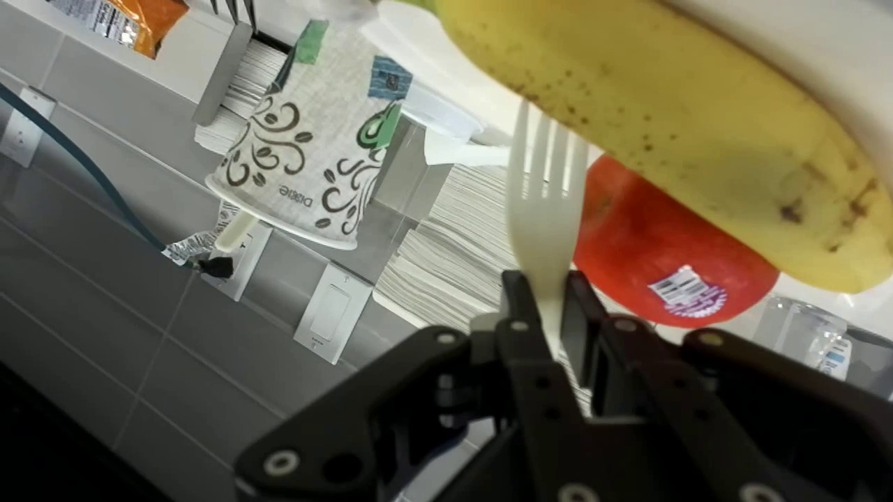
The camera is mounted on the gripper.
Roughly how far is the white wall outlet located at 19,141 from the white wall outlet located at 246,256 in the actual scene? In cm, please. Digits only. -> 47.6
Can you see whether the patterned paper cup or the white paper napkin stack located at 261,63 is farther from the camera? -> white paper napkin stack
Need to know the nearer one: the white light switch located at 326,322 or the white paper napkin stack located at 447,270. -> white paper napkin stack
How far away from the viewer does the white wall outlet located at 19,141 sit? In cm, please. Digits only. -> 83.3
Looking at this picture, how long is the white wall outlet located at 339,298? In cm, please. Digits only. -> 11.6
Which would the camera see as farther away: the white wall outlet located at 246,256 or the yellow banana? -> white wall outlet
